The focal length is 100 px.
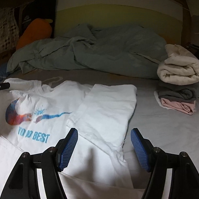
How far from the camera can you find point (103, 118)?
0.689 ft

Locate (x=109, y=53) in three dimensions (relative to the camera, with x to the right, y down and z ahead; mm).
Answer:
(50, -229, 459)

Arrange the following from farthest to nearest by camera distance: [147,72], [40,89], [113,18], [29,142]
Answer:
1. [113,18]
2. [147,72]
3. [40,89]
4. [29,142]

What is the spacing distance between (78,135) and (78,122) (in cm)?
3.2

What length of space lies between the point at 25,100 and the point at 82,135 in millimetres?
247

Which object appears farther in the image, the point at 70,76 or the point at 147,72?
the point at 70,76

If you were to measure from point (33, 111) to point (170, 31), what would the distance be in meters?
1.310

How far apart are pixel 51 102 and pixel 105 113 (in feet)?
0.531

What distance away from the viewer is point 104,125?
0.195 metres

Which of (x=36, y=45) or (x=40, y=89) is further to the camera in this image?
(x=36, y=45)

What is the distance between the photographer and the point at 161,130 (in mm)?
188

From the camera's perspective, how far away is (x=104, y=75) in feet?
1.466

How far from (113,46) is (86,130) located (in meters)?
0.495

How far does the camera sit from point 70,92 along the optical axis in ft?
0.982

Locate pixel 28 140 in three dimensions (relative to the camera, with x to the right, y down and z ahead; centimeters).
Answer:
(-15.7, 8.6, 16.5)

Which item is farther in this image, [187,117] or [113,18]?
[113,18]

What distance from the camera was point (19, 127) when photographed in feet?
0.616

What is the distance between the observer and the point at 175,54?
0.657 feet

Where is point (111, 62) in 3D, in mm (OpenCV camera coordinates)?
(55, -174, 439)

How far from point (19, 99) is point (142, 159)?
387 millimetres

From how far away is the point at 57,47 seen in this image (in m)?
0.570

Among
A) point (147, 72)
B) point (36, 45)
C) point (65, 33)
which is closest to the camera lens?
point (147, 72)

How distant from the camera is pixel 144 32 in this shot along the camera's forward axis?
56.8cm
